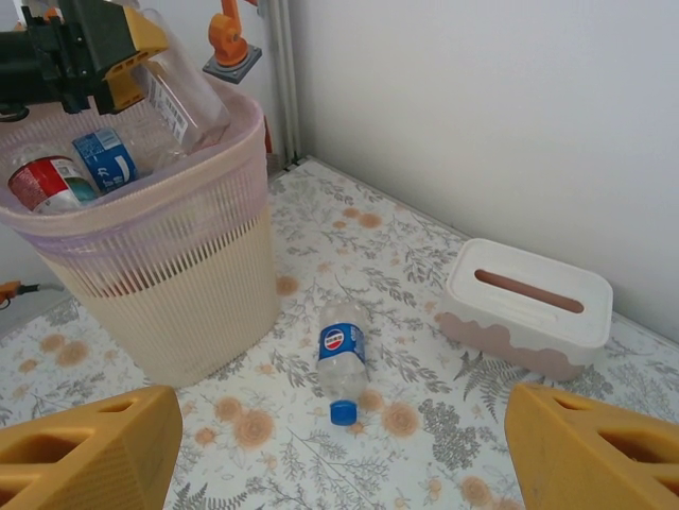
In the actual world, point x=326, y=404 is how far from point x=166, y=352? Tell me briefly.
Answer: They're about 7.8 inches apart.
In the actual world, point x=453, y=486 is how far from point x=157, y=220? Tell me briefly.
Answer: They're about 15.7 inches apart.
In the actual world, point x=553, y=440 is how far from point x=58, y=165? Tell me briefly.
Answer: They're about 18.6 inches apart.
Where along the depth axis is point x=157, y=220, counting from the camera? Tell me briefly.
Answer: It's roughly 13.4 inches from the lens.
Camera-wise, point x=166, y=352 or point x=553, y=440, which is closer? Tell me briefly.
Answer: Pretty sure it's point x=553, y=440.
